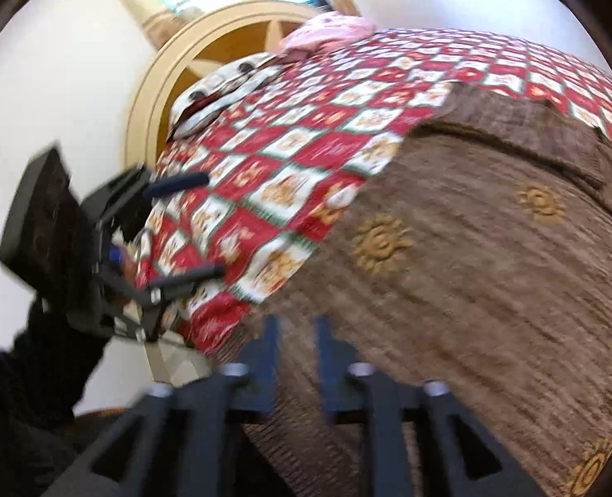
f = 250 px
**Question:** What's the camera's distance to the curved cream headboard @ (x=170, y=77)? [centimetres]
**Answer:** 80.0

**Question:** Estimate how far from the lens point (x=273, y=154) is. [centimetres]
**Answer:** 34.4

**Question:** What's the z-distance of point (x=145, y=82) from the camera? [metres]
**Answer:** 0.743

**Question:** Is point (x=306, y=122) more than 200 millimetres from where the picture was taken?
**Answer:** yes

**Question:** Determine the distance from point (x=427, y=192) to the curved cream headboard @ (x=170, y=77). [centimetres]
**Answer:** 116.5

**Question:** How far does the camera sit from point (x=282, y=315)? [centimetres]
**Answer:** 17.9

